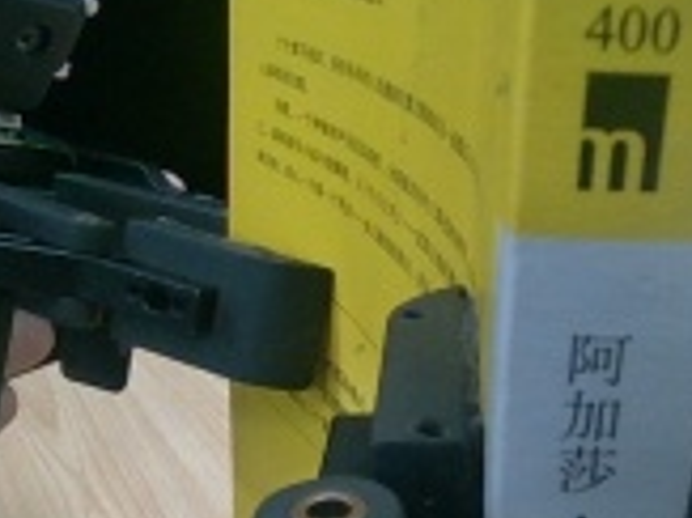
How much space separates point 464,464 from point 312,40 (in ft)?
0.33

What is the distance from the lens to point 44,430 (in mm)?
451

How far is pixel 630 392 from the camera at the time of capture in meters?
0.06

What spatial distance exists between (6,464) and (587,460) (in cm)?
40.9

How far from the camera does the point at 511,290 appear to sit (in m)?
0.06

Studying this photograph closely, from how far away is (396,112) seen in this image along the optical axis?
0.377 ft

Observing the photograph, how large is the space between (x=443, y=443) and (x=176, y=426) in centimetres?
37.7

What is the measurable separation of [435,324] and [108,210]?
0.14m

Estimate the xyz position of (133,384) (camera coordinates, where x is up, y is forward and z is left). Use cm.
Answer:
(-6.4, 47.8, 10.5)

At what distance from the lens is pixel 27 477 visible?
0.42m

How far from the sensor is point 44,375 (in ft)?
1.66

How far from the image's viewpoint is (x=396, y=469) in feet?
0.24

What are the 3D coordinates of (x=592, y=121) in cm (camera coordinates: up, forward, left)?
(0.9, 5.7, -1.5)

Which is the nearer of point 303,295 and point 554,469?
point 554,469

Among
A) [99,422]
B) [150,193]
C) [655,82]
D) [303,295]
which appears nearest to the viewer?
[655,82]

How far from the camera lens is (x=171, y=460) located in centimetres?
40.8

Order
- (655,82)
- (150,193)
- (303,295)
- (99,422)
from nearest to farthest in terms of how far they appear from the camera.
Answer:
(655,82) → (303,295) → (150,193) → (99,422)

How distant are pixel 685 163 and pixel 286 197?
0.406 ft

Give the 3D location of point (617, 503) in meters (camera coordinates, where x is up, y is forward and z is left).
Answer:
(-0.018, 0.067, -0.020)

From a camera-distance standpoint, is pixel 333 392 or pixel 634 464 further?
pixel 333 392

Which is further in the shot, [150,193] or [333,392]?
[150,193]

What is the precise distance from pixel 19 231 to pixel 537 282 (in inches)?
5.34

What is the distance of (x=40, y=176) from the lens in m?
0.23
